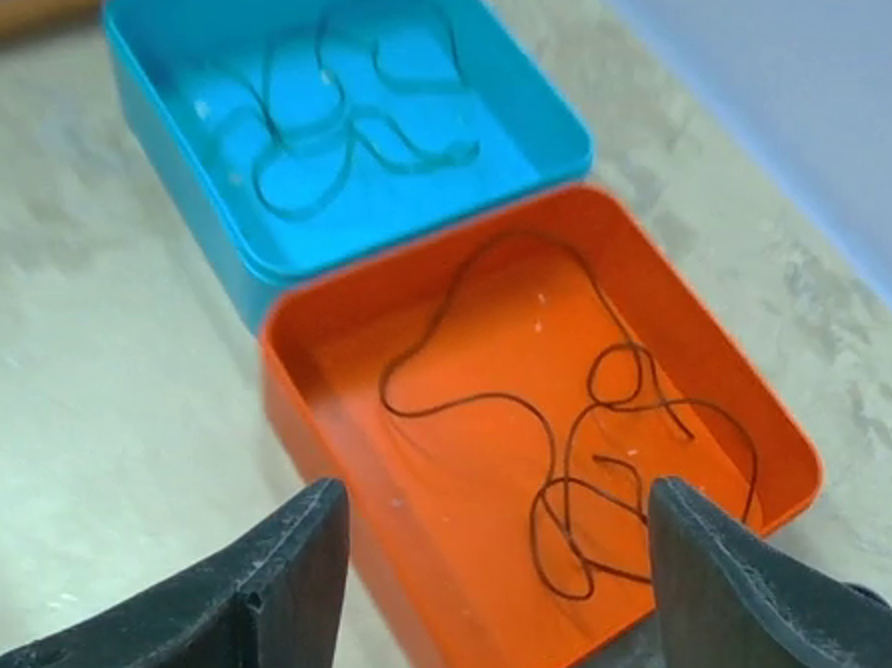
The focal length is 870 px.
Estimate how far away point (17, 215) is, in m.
0.408
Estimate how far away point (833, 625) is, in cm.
8.3
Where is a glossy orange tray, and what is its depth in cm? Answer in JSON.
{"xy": [445, 471], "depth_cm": 39.2}
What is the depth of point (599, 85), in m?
0.534
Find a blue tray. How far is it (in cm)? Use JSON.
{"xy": [345, 115], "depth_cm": 47.5}
